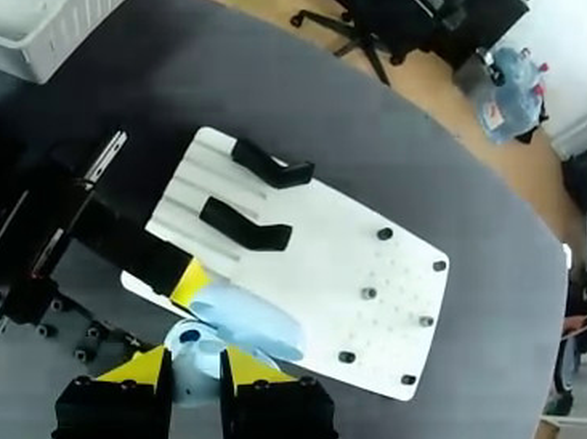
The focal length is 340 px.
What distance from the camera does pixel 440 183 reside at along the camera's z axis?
0.39 m

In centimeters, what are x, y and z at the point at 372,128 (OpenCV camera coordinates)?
(9.4, -10.2, 37.5)

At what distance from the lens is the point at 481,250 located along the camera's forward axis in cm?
39.3

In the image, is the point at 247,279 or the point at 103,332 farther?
the point at 247,279

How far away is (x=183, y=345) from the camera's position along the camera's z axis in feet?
0.38

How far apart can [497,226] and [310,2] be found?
1.65 meters

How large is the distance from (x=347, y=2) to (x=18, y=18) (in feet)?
3.67

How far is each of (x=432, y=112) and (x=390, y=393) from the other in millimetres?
1621

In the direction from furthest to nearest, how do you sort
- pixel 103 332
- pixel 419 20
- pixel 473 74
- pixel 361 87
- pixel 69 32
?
1. pixel 473 74
2. pixel 419 20
3. pixel 361 87
4. pixel 69 32
5. pixel 103 332

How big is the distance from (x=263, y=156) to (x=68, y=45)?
23.7 centimetres

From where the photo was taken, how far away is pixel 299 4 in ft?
5.05

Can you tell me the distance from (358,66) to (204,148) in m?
1.42

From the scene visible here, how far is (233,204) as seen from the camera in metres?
0.28

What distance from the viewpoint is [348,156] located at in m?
0.35

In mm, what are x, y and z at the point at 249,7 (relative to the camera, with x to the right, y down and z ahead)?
(-152, -1030, 1411)

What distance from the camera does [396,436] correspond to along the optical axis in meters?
0.29

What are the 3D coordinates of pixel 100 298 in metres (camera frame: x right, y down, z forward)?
(-0.147, 0.063, 0.227)

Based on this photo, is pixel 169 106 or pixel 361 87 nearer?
pixel 169 106

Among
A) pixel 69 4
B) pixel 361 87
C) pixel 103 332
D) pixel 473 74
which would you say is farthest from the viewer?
pixel 473 74

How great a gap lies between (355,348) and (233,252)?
13.9 cm

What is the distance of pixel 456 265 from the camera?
36.7cm

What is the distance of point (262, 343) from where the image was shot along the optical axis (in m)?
0.12

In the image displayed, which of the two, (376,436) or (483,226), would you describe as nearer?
(376,436)
